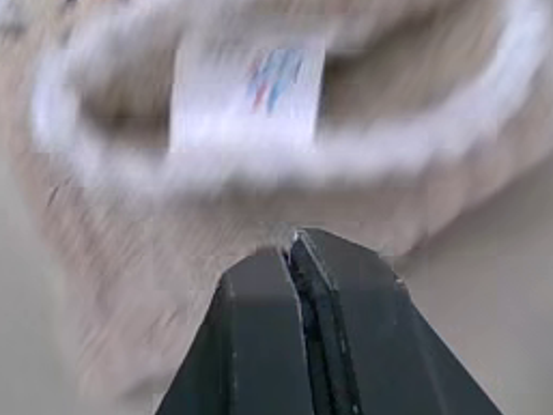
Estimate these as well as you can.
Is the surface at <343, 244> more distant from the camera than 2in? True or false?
true
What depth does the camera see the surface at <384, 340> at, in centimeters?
Roughly 7.1cm.
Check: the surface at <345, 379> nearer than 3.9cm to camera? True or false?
false
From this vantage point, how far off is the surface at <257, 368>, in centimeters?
6.8cm.
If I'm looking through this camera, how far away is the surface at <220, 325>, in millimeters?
Maybe 75mm.
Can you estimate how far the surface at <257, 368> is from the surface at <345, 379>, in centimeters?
0.7cm
